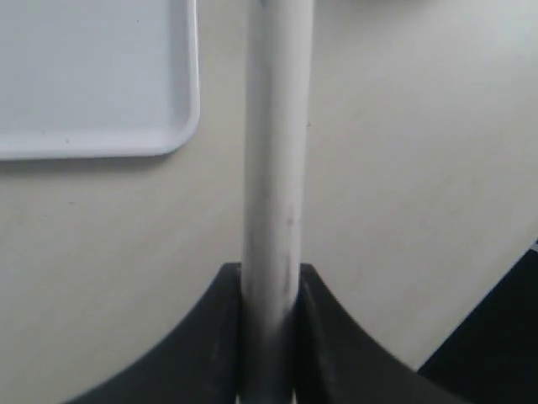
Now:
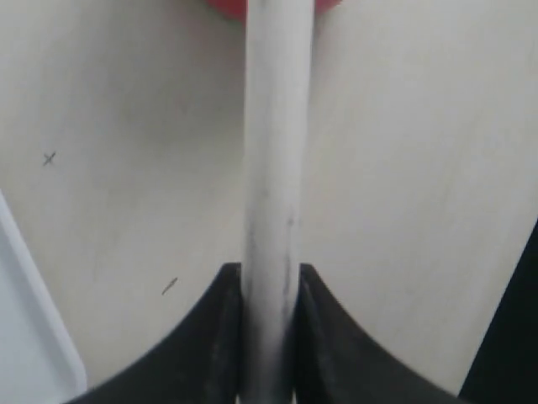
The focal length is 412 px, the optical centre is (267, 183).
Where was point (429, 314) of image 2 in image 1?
[484, 212]
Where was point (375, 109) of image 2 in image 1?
[492, 29]
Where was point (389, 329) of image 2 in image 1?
[446, 209]
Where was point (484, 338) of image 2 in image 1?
[525, 256]
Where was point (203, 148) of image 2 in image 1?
[349, 0]
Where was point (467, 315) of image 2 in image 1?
[517, 228]
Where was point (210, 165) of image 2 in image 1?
[349, 14]
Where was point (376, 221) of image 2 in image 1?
[464, 116]
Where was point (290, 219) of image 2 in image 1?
moved
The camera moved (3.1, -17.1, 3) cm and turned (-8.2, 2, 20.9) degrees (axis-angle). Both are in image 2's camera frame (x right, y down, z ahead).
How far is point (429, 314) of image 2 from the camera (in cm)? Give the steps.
Same point in image 1: (484, 212)
Lens distortion: small
Without the rotation = (484, 212) rotated by (8.2, -2, -20.9) degrees = (454, 78)
Disparity in y = 78 − 314 = -236 px
Pixels from centre = 78 − 183 = -105 px
Depth = (focal length × move down − pixels from centre × move ahead) ÷ disparity = (412 × (-17.1) − (-105) × 3) ÷ (-236) = (-7045.2 − (-315)) ÷ (-236) = -6730.2 ÷ (-236) = 28.5 cm
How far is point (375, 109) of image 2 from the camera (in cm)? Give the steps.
Same point in image 1: (492, 29)
Lens distortion: small
Without the rotation = (492, 29) rotated by (8.2, -2, -20.9) degrees = (407, -113)
Disparity in y = -113 − 109 = -222 px
Pixels from centre = -113 − 183 = -296 px
Depth = (focal length × move down − pixels from centre × move ahead) ÷ disparity = (412 × (-17.1) − (-296) × 3) ÷ (-222) = (-7045.2 − (-888)) ÷ (-222) = -6157.2 ÷ (-222) = 27.7 cm
